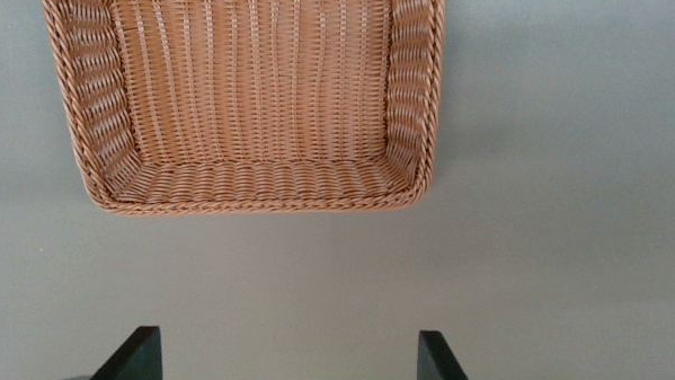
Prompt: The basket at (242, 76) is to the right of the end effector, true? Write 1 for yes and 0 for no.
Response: 0

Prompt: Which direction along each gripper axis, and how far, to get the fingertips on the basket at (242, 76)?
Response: 68 mm to the left, 152 mm up and 299 mm forward

